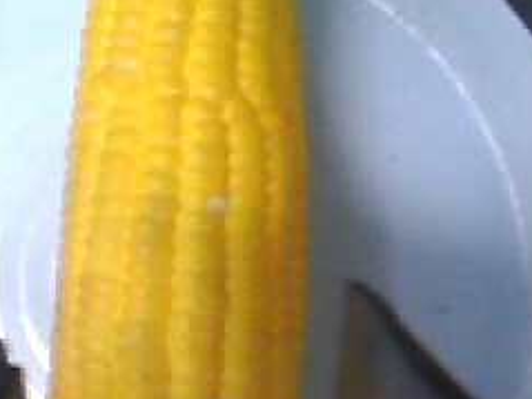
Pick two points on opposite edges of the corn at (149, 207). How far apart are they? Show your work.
Real span ≈ 4.3 cm
Edges: (65, 203), (305, 216)
Span in pixels = √((305 − 65)² + (216 − 203)²) = 240 px
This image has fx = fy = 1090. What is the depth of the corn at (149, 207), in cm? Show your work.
Distance = focal length × real span / span in pixels = 1090 × 4.3 / 240 = 19.5 cm
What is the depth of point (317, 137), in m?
0.237
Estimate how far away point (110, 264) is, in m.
0.186
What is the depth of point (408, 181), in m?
0.231
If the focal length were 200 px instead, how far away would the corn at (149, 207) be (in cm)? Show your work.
Distance = focal length × real span / span in pixels = 200 × 4.3 / 240 = 3.6 cm
